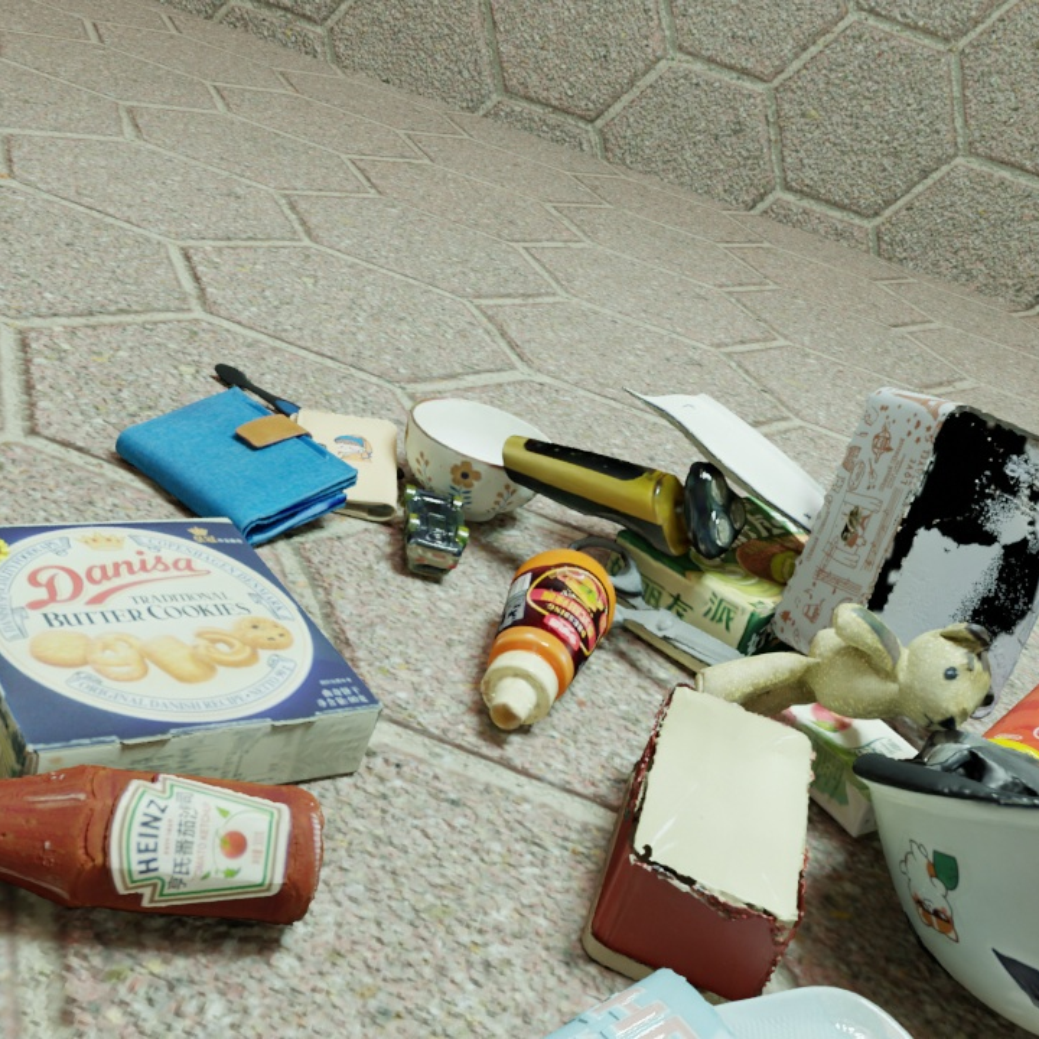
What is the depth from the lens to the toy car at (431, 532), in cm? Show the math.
Edge pixels: (435, 491), (435, 580)
Actual size across the view ≈ 6.0 cm
Size in the image = 580 - 491 = 89 px
Focal length ≈ 1320 px
Depth = focal length * actual size / size in the image = 1320 * 6.0 / 89 = 89.0 cm
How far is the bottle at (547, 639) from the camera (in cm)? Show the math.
Edge pixels: (575, 550), (515, 730)
Actual size across the view ≈ 11.1 cm
Size in the image = sqrt((575 - 515)^2 + (730 - 550)^2) = 190 px
Depth = focal length * actual size / size in the image = 1320 * 11.1 / 190 = 77.1 cm
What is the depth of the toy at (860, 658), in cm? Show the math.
Edge pixels: (698, 673), (990, 696)
Actual size across the view ≈ 15.9 cm
Size in the image = sqrt((990 - 698)^2 + (696 - 673)^2) = 293 px
Depth = focal length * actual size / size in the image = 1320 * 15.9 / 293 = 71.6 cm
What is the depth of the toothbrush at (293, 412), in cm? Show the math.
Edge pixels: (214, 376), (397, 443)
Actual size across the view ≈ 15.0 cm
Size in the image = sqrt((397 - 214)^2 + (443 - 376)^2) = 195 px
Depth = focal length * actual size / size in the image = 1320 * 15.0 / 195 = 101.5 cm
